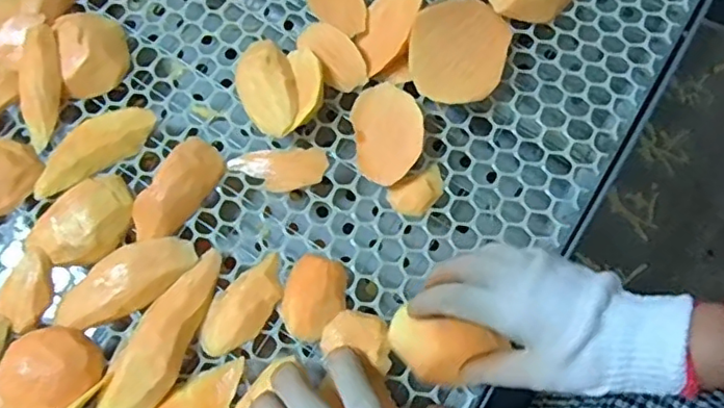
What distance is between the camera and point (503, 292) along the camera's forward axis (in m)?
0.385

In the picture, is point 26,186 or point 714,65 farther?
point 714,65

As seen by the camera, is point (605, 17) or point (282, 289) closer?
point (282, 289)

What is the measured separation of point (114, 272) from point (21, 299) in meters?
0.071

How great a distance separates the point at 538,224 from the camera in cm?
47.9

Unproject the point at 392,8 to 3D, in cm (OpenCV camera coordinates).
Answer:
(2.5, -15.7, 49.4)

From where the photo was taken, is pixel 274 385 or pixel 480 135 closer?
pixel 274 385

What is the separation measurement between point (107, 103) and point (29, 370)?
8.36 inches

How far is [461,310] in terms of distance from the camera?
1.292 ft

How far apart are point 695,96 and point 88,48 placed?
1323 mm

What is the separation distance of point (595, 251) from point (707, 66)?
514 millimetres

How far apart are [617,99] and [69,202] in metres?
0.440

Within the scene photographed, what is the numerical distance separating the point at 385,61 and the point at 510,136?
11.8 cm

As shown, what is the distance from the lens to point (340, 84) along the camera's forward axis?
50.3 cm

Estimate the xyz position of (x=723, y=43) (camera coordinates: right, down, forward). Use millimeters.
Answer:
(826, -367, 1405)

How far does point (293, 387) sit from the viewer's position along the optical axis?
407 mm

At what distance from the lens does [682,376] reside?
34.2 centimetres

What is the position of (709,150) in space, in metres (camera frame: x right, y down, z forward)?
(0.764, -0.118, 1.350)

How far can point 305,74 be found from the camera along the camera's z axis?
19.26 inches

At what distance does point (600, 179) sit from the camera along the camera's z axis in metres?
0.489

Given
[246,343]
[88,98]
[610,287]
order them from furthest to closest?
[88,98]
[246,343]
[610,287]

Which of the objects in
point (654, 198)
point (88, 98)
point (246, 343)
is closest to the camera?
point (246, 343)

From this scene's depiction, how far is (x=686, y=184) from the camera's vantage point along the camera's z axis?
1.322 meters
